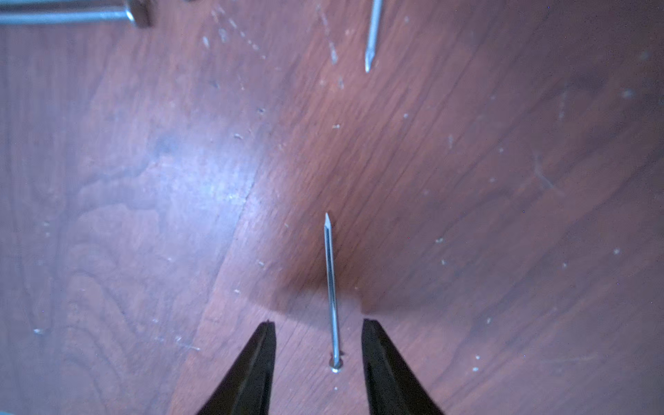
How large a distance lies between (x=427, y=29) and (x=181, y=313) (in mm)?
140

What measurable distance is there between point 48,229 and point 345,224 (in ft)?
0.392

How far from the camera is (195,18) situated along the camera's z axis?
0.218 ft

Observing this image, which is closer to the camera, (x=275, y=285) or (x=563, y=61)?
(x=563, y=61)

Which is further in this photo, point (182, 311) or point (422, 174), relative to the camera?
point (182, 311)

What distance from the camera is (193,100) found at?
0.075 meters

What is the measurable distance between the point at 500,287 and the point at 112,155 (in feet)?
0.518

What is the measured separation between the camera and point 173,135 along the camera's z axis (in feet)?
0.259

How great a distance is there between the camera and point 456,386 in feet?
0.402

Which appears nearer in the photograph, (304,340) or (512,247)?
(512,247)

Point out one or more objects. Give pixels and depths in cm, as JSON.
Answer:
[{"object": "single nail", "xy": [332, 287], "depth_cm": 9.9}, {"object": "desktop", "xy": [143, 215], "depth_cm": 9.0}]

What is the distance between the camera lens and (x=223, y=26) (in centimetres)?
6.7

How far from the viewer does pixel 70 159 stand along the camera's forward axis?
0.083 metres

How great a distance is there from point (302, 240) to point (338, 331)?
4.8 centimetres

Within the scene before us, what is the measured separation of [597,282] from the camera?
9.6cm

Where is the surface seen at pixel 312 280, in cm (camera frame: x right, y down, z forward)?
(-0.3, 3.0, 9.9)

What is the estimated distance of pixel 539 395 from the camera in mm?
124

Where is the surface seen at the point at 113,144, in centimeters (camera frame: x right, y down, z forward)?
(-7.2, -1.9, 8.1)
